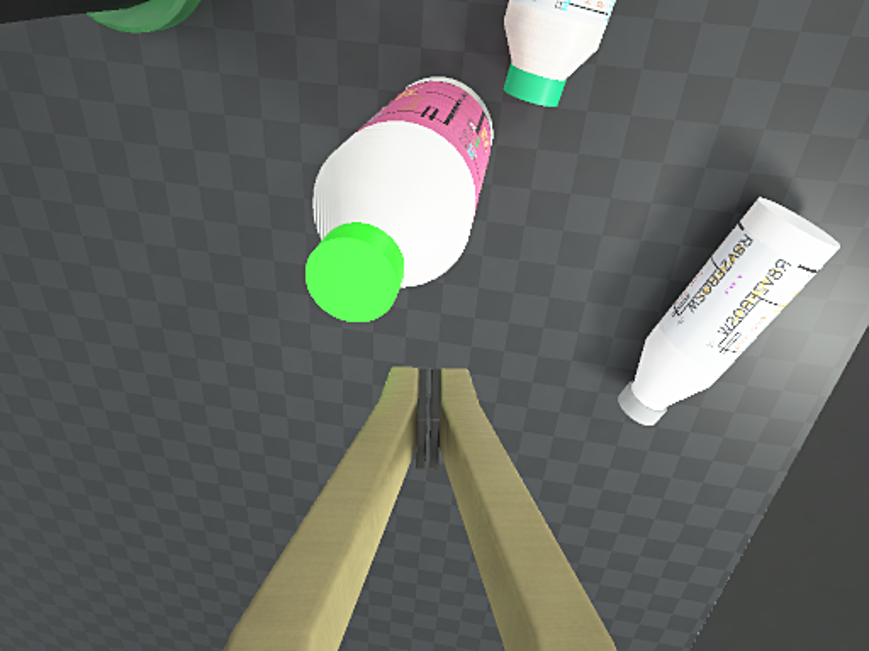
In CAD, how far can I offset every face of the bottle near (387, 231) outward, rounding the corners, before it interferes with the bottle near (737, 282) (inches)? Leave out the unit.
5.7

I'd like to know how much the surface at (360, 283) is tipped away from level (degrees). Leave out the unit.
0

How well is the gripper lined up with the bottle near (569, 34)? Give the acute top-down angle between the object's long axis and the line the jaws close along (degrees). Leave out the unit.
77

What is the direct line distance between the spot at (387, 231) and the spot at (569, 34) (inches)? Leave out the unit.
5.9

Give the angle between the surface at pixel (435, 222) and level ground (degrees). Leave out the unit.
63

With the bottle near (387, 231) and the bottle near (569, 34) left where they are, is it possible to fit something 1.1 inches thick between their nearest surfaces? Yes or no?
No

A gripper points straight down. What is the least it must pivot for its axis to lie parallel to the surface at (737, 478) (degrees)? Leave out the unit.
90

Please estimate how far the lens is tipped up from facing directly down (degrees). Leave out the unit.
32

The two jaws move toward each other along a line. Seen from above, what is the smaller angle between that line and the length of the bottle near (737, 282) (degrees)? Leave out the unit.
68

